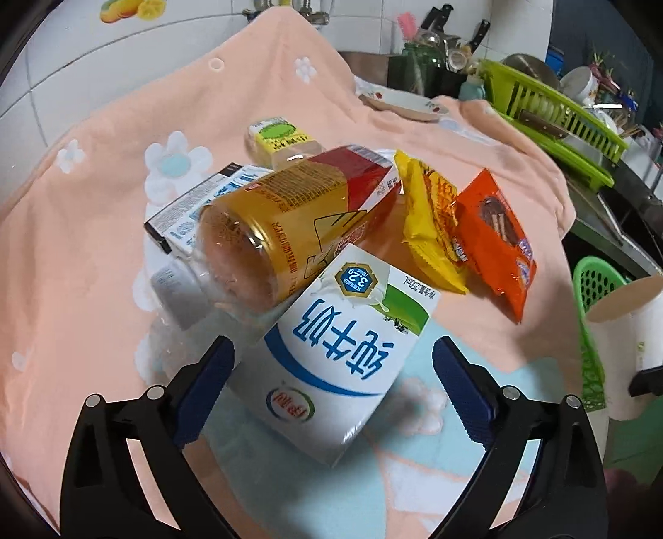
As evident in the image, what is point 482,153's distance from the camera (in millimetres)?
340

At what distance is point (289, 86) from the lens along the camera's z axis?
1.027ft

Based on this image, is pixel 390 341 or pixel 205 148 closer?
pixel 390 341

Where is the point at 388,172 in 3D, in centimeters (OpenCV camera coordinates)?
(3.9, -6.8, 17.0)

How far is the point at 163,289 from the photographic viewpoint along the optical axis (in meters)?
0.088

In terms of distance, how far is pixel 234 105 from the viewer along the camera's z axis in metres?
0.280

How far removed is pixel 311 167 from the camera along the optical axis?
143 millimetres

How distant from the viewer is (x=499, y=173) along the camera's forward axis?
0.938 ft

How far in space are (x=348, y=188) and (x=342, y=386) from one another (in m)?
0.104

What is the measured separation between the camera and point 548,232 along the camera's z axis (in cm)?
23.3

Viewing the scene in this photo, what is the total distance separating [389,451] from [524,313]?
0.155 m

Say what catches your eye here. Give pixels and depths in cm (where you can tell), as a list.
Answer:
- orange Ovaltine wrapper (492, 236): 15.8 cm
- flat blue-white box (199, 207)
- yellow tea bottle (289, 224): 11.2 cm
- yellow wrapper (427, 216): 14.7 cm
- white milk carton (335, 348): 11.4 cm
- small yellow-green juice box (281, 138): 24.6 cm

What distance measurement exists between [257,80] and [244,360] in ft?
1.196

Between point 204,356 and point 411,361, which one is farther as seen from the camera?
point 411,361

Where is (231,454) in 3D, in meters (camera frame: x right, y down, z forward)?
(-0.059, 0.107, 0.110)

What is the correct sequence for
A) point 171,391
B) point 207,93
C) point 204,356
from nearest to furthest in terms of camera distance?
point 171,391 < point 204,356 < point 207,93

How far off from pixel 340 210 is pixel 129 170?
247mm

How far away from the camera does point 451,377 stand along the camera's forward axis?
0.293ft
